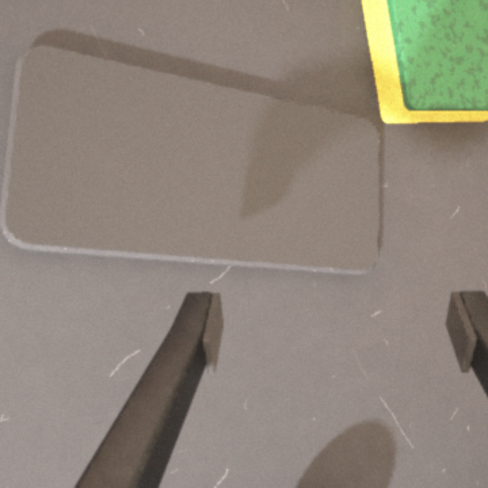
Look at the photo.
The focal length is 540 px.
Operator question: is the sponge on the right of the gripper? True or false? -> true
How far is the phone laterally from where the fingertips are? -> 0.057 meters left or so.
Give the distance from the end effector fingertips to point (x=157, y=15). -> 0.146 meters.
